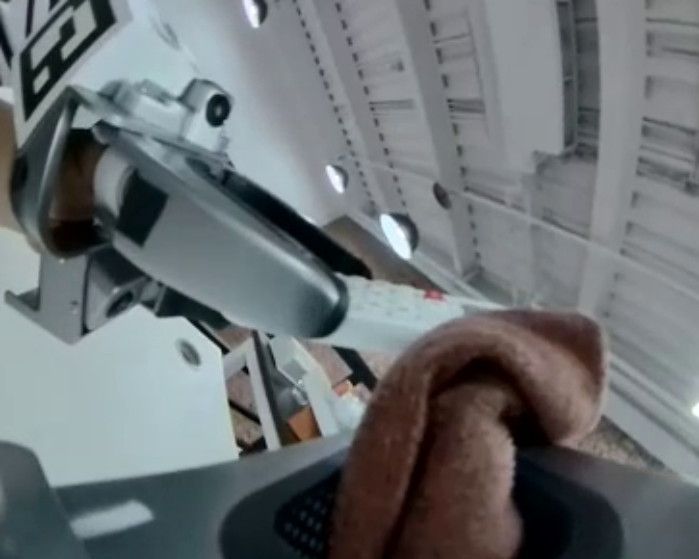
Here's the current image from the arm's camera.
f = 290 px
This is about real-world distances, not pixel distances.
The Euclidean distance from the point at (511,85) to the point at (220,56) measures 5.53 metres.
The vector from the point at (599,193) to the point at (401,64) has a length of 2.83 metres.
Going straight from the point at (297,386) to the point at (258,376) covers 0.17 metres.
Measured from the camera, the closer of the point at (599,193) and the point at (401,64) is the point at (599,193).
